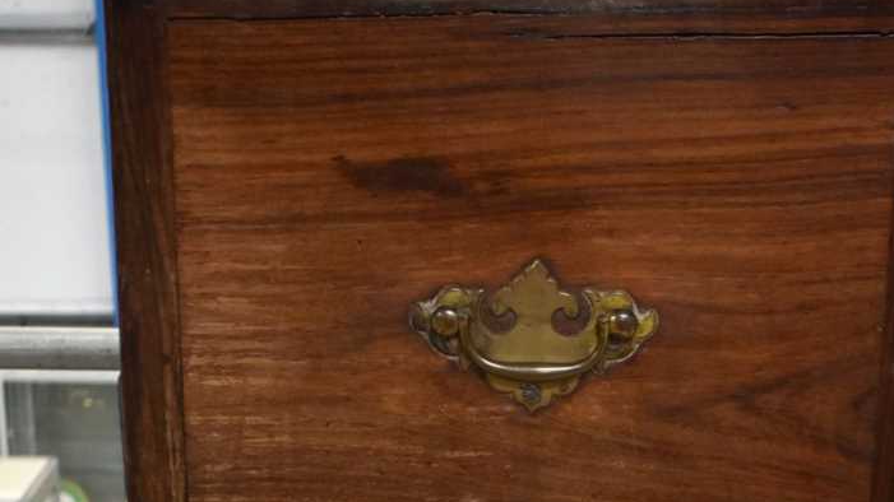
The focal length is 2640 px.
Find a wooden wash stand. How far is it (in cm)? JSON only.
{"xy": [536, 469], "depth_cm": 121.4}
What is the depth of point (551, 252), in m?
1.181
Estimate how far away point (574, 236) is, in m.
1.179
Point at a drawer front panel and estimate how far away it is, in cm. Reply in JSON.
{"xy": [490, 484], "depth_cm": 121.7}
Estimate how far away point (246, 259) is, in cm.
118.5
